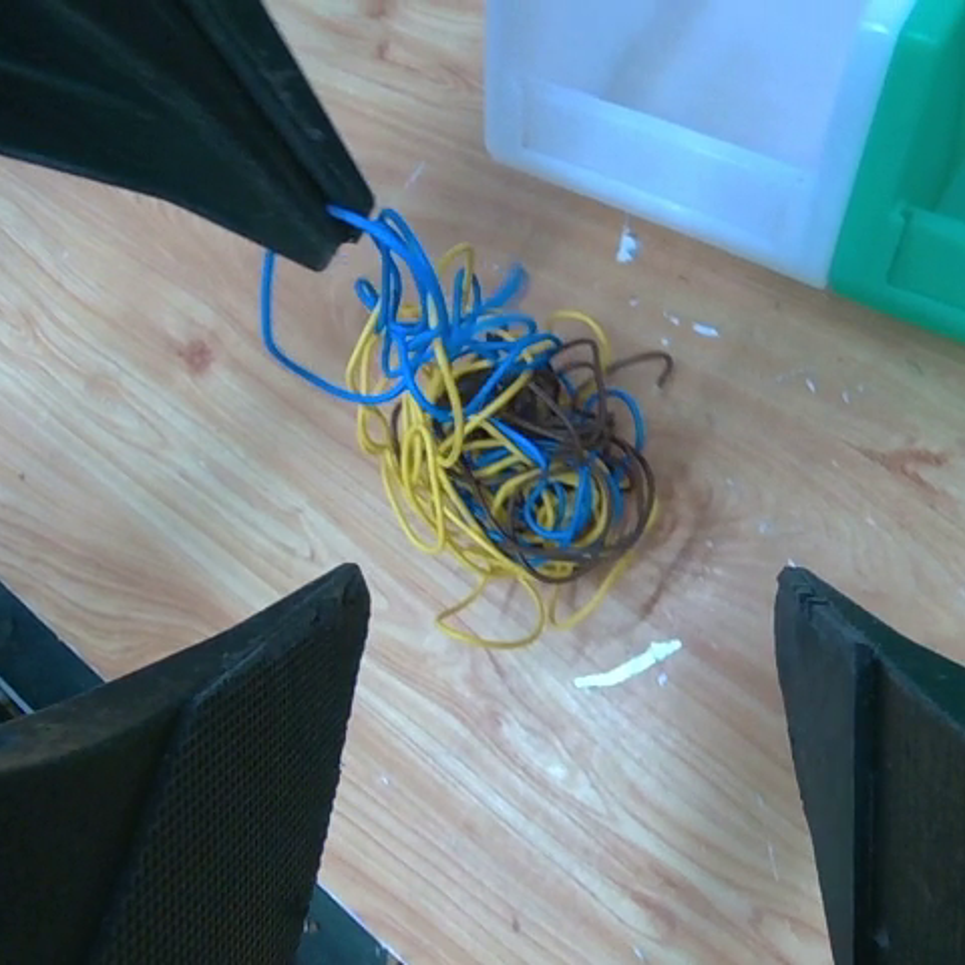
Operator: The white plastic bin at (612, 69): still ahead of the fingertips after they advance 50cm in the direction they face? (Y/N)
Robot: N.
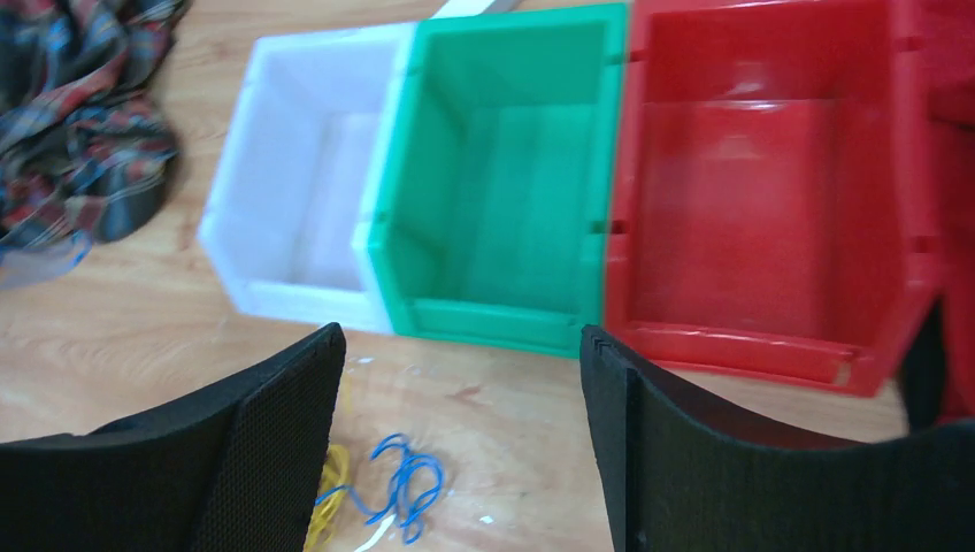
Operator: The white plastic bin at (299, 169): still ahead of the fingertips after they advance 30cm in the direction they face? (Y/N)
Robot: N.
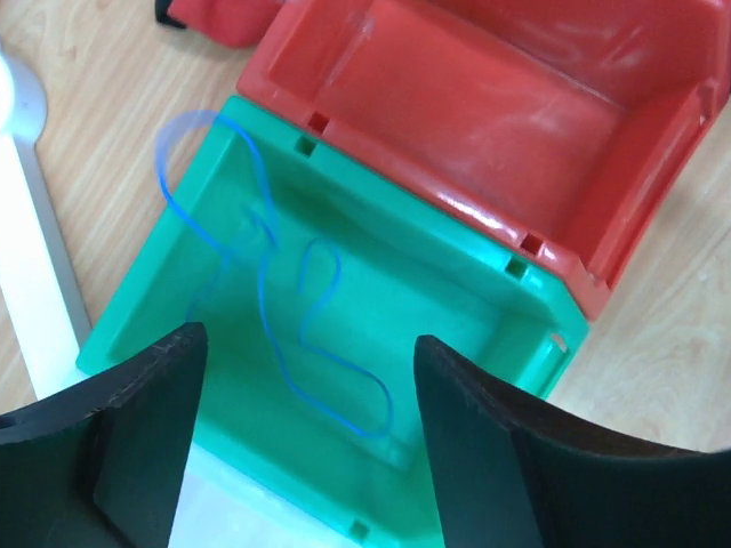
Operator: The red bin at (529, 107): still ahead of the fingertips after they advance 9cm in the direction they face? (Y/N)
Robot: Y.
